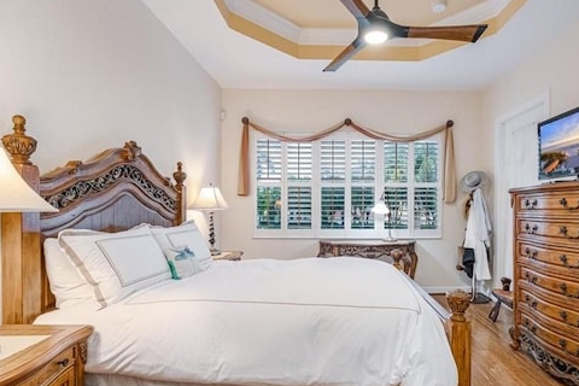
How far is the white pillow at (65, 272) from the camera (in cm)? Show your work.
Endpoints: (54, 237), (77, 307)
Physical size ≈ 36.7 cm
Size in pixels = √((77 - 54)² + (307 - 237)²) = 74 px
Focal length ≈ 340 px
Distance from the camera = focal length · physical size / size in pixels = 340 · 36.7 / 74 = 168.6 cm
